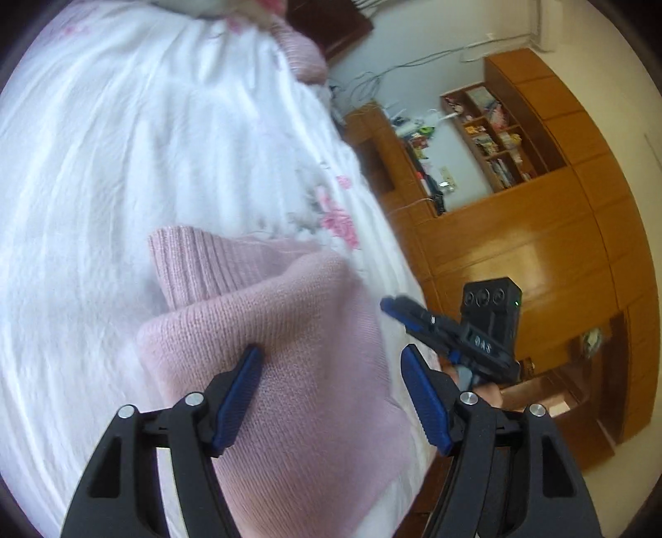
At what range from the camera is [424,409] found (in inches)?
3.33

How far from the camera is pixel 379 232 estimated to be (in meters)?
0.638

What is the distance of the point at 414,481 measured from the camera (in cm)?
38.8

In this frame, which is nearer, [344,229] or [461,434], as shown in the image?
[461,434]

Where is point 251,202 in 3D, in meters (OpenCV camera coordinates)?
(-0.082, -0.081, 0.245)

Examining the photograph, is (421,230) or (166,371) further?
(421,230)

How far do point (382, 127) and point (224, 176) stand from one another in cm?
208.9

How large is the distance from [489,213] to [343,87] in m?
1.507

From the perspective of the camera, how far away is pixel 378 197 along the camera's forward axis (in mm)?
1876

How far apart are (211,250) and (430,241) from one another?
1.747m

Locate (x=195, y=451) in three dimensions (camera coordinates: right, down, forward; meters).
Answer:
(-0.036, 0.046, 0.050)

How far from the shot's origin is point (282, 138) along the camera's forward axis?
346 mm

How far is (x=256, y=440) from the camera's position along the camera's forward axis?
0.340ft

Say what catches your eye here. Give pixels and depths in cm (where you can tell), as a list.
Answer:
- pink knit sweater (286,331): 13.3 cm
- white bed cover (123,165)

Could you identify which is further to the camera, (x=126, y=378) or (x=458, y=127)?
(x=458, y=127)

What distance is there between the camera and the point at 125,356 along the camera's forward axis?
0.325 feet

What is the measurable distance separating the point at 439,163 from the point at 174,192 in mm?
2628

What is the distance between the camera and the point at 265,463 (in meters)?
0.102
